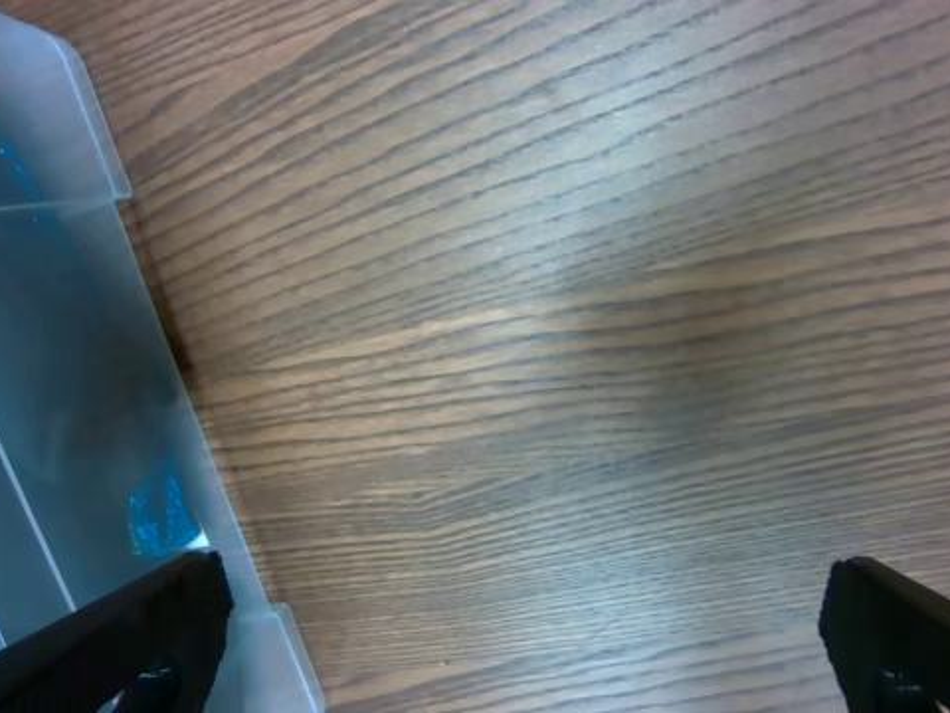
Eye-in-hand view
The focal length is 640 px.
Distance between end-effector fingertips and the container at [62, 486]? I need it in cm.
22.0
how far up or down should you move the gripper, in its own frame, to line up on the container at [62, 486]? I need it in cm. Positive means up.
-7.0
